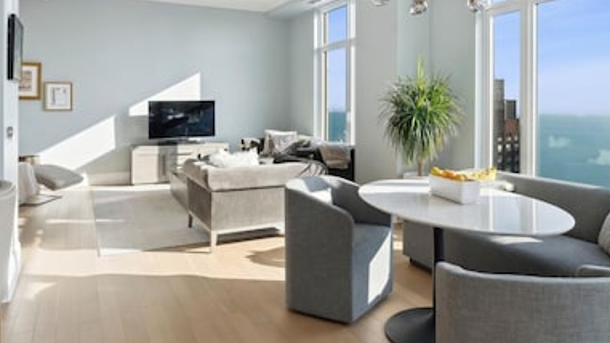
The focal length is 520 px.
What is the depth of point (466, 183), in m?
2.705
